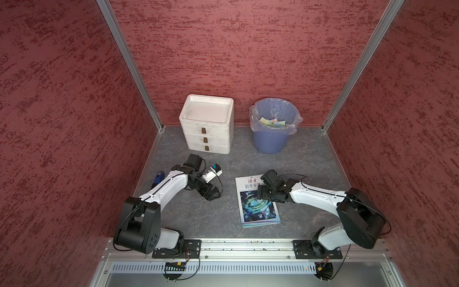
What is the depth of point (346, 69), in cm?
94.2
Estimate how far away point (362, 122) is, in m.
0.914
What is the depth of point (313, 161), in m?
1.053
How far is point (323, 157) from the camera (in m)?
1.077
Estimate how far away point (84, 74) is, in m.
0.642
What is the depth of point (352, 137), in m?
0.994
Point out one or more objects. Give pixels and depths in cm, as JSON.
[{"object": "left connector board", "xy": [169, 266], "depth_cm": 73.5}, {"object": "blue trash bin", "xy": [270, 140], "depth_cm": 98.3}, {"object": "white three-drawer storage box", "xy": [207, 121], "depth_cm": 91.6}, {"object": "discarded sticky notes pile", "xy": [273, 122], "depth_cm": 106.6}, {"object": "clear plastic bin liner", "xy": [270, 114], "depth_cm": 106.3}]
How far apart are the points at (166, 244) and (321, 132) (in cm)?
113.7
